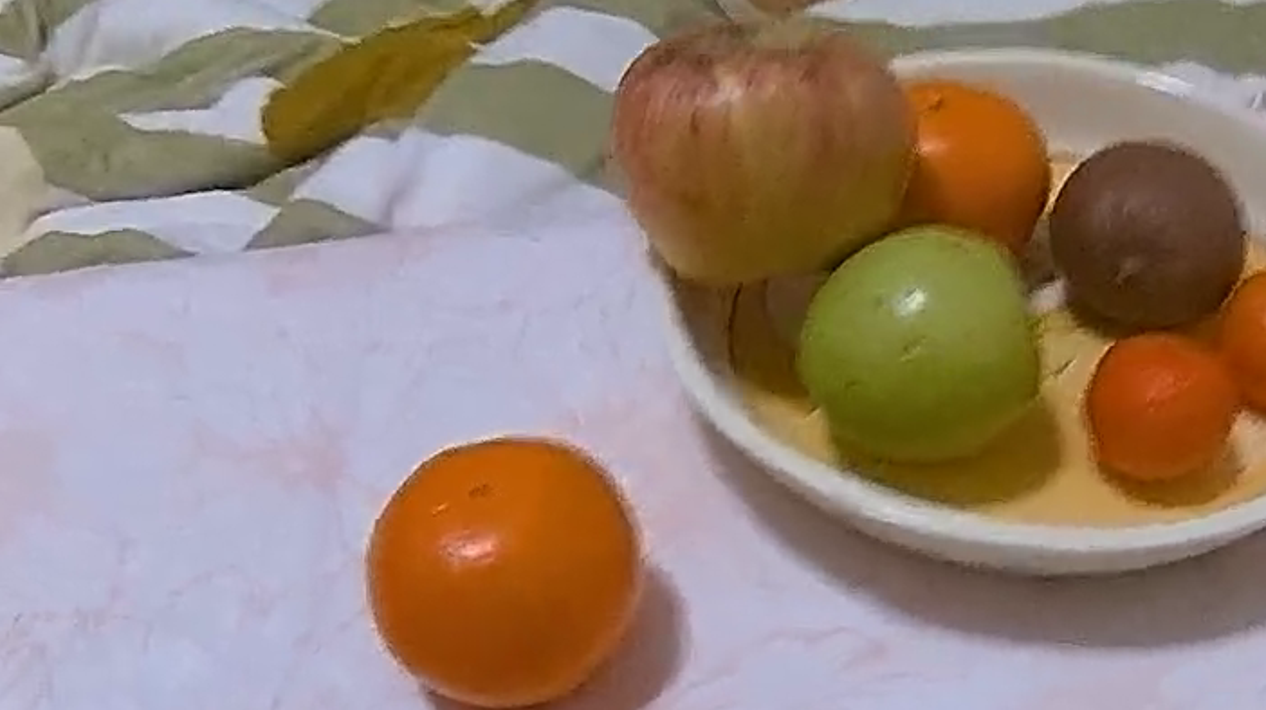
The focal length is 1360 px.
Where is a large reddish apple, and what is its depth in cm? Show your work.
Position in the image: (767, 154)
Endpoints: (612, 159), (917, 159)
Span in pixels = 917 − 612 = 305 px
Physical span ≈ 7.1 cm
Depth = focal length × physical span / span in pixels = 1360 × 7.1 / 305 = 31.7 cm
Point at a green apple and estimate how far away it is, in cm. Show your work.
Position in the image: (917, 343)
Endpoints: (871, 243), (972, 464)
Span in pixels = √((972 − 871)² + (464 − 243)²) = 243 px
Physical span ≈ 5.6 cm
Depth = focal length × physical span / span in pixels = 1360 × 5.6 / 243 = 31.3 cm
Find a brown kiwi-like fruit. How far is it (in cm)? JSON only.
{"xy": [1147, 236], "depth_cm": 33.3}
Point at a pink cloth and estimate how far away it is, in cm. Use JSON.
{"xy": [116, 548], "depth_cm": 32.4}
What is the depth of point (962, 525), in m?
0.276
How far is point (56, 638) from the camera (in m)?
0.304
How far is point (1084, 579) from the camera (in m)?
0.309
